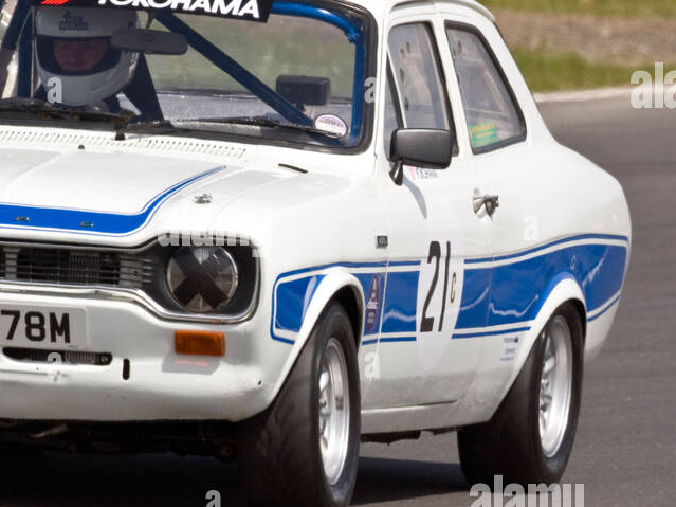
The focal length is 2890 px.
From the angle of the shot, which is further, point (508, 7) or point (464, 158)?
point (508, 7)

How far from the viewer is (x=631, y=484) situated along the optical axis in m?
10.5

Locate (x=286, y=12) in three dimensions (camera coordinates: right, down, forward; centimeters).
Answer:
(-18, -82, 982)

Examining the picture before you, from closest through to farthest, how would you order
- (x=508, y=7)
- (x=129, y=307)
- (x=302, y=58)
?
(x=129, y=307)
(x=302, y=58)
(x=508, y=7)

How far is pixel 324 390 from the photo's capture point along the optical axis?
885 cm

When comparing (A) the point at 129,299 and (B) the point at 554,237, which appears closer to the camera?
(A) the point at 129,299

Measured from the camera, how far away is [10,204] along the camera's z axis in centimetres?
844

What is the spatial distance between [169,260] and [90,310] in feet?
0.90

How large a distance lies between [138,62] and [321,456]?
5.63ft

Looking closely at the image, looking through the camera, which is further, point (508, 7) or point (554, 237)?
point (508, 7)

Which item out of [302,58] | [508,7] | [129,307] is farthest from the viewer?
[508,7]

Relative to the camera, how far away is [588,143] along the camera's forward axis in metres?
23.0

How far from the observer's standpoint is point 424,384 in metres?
9.62

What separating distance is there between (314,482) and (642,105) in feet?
56.8

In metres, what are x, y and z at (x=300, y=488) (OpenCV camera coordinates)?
(-0.11, 0.71, 8.74)

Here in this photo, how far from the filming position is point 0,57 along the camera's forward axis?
9.84 metres

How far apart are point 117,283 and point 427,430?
1745 mm

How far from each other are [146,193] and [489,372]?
6.37 ft

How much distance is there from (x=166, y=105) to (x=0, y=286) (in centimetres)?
140

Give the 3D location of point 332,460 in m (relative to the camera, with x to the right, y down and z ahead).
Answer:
(-0.02, 0.64, 8.98)

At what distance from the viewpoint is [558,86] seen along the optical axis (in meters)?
26.5

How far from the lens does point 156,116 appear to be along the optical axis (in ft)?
31.4

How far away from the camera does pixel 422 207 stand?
953 centimetres
